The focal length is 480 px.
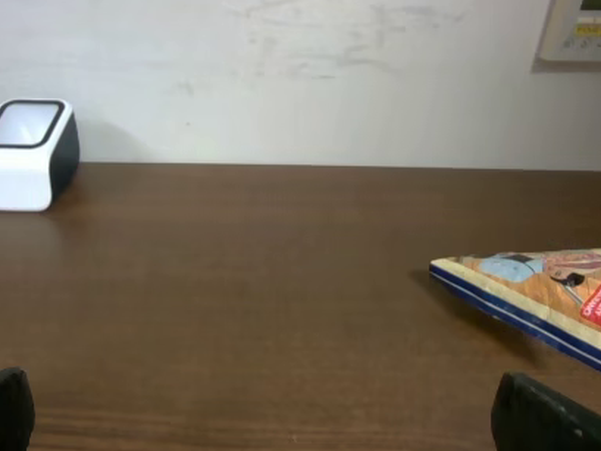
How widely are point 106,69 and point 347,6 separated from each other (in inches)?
11.56

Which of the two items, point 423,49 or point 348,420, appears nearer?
point 348,420

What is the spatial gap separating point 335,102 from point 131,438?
451mm

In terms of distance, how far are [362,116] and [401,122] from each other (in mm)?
52

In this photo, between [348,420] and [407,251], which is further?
[407,251]

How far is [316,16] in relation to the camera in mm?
544

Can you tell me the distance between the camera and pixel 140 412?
0.285 metres

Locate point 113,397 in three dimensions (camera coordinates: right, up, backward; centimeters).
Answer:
(-11.8, -10.9, -29.3)

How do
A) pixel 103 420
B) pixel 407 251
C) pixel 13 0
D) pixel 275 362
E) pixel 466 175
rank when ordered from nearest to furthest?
pixel 103 420 → pixel 275 362 → pixel 407 251 → pixel 13 0 → pixel 466 175

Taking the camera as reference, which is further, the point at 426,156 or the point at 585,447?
the point at 426,156

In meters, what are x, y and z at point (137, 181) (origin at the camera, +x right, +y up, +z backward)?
(-0.199, 0.054, -0.567)

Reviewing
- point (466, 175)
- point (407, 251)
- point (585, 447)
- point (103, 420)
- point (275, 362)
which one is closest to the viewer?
point (585, 447)

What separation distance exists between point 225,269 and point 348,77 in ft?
0.980

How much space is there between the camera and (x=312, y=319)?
371mm

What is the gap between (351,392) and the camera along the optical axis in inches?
12.30

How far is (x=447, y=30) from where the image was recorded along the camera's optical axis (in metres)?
0.560

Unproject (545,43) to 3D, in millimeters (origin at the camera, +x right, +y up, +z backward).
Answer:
(283, 211, -571)

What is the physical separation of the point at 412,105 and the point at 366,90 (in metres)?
0.062

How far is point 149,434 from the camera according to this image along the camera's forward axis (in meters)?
0.272

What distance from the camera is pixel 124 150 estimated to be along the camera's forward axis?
0.610 meters

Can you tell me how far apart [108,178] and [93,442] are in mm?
376

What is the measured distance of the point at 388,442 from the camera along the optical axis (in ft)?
0.927

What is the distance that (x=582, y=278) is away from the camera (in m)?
0.323
